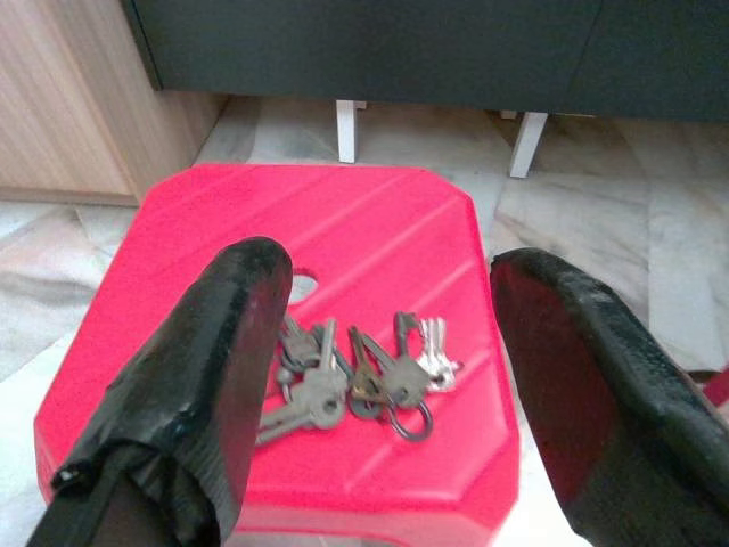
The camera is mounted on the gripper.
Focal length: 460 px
depth at point column 275, row 294:
8.8 centimetres
depth at point column 648, row 166:
107.5 centimetres
depth at point column 337, row 472:
21.6 centimetres
depth at point column 342, row 369:
24.5 centimetres
depth at point column 50, row 42:
66.8 centimetres
depth at point column 67, row 165:
84.7 centimetres
point column 59, row 60 camera range:
68.7 centimetres
